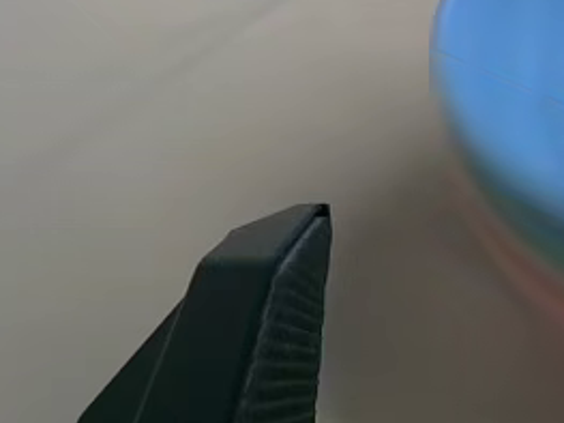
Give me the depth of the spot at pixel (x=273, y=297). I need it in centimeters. Around 7.5 cm.
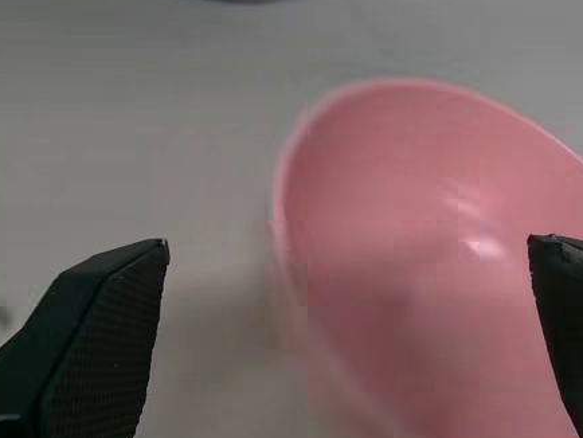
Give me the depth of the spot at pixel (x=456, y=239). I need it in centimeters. Around 21.5 cm.
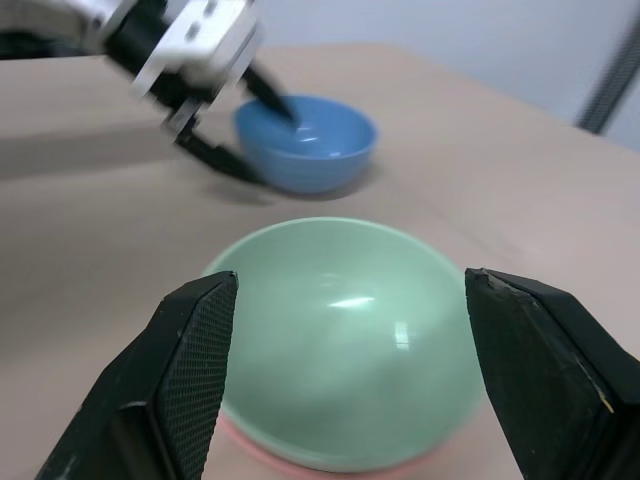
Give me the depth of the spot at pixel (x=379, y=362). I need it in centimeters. Around 22.9 cm.
